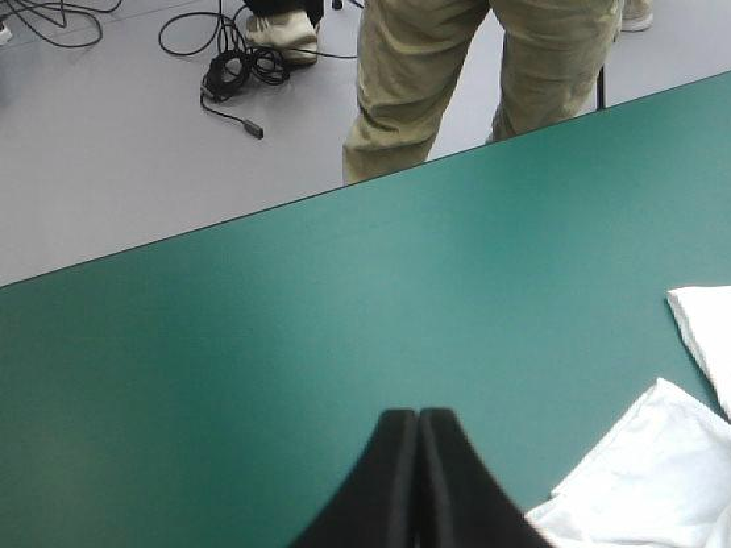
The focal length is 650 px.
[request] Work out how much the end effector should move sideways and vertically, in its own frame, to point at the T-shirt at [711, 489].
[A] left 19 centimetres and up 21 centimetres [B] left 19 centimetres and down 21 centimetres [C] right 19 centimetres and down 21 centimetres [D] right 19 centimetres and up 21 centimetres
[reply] C
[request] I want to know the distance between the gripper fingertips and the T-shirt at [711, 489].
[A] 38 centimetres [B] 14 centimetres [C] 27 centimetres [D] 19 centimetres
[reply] A
